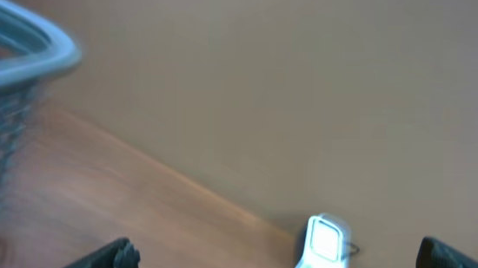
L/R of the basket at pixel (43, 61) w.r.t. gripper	left
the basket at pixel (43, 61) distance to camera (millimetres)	223
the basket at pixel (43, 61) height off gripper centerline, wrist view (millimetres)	up by 40
